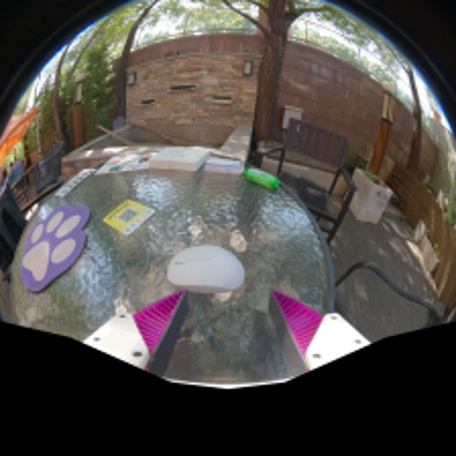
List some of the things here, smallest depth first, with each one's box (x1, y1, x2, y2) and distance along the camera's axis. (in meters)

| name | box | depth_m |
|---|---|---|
| white computer mouse | [167, 244, 244, 293] | 0.204 |
| yellow card | [104, 200, 155, 234] | 0.311 |
| green bottle | [244, 169, 281, 189] | 0.440 |
| white box | [149, 147, 210, 171] | 0.469 |
| black metal chair | [254, 118, 356, 244] | 1.086 |
| white box | [350, 169, 393, 224] | 1.529 |

